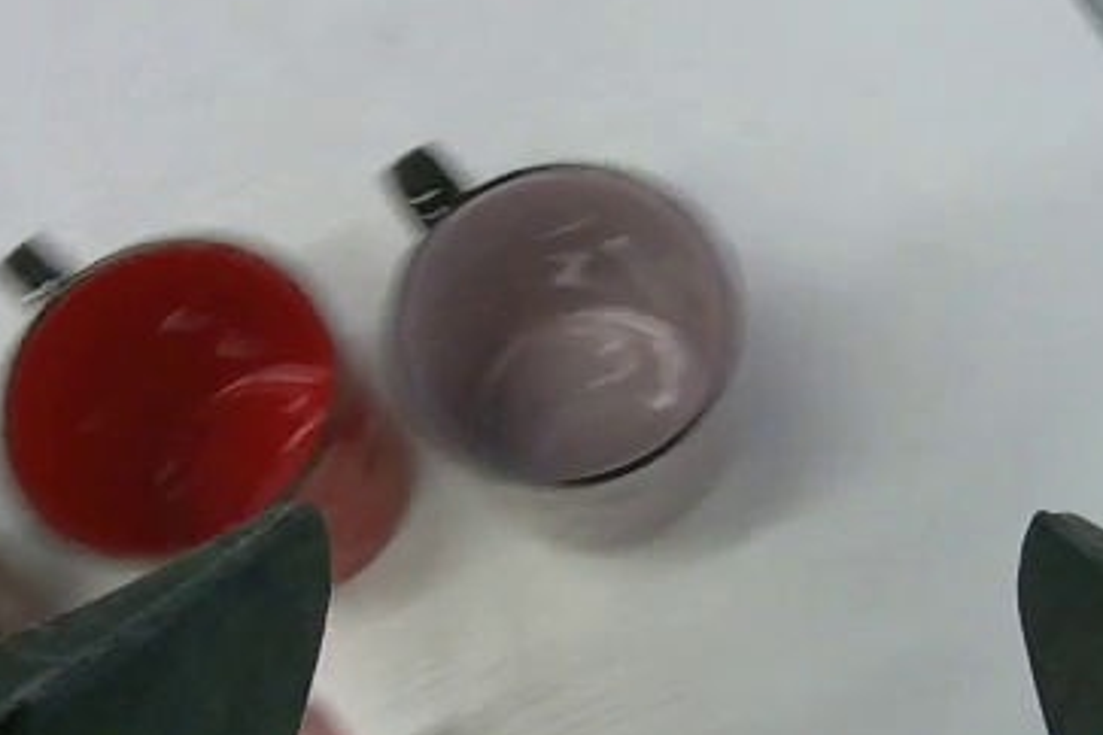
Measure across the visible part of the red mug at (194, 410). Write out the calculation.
True size ~ 9.2 cm
Edges: (1, 410), (381, 410)
Size in the image = 381 - 1 = 380 px
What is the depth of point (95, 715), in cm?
9.0
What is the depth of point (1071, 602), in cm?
12.9
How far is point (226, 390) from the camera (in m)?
0.37
